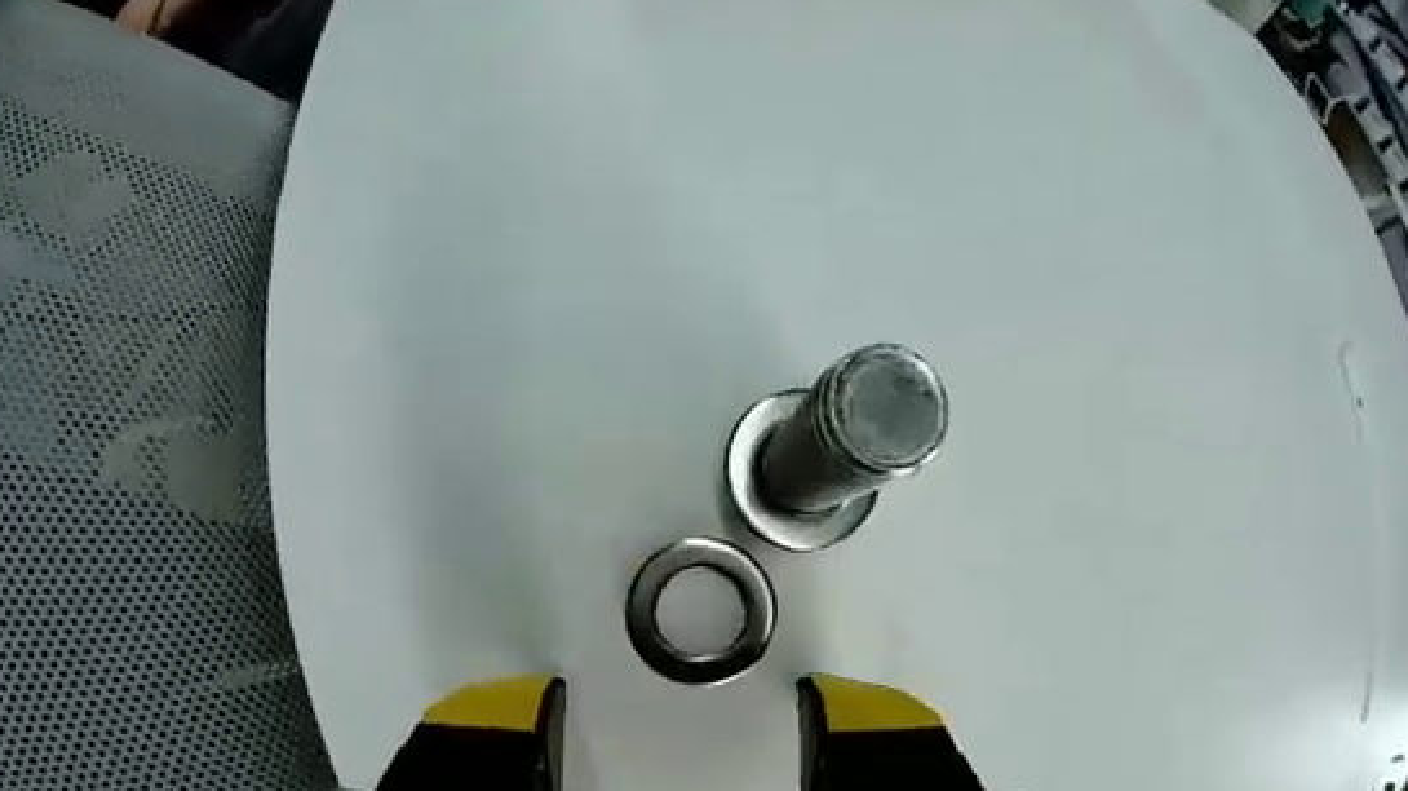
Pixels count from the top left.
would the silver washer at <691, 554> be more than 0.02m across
Yes.
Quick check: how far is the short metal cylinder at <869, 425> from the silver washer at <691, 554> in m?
Roughly 0.062m in a straight line.
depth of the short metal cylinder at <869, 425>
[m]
0.069m, roughly.
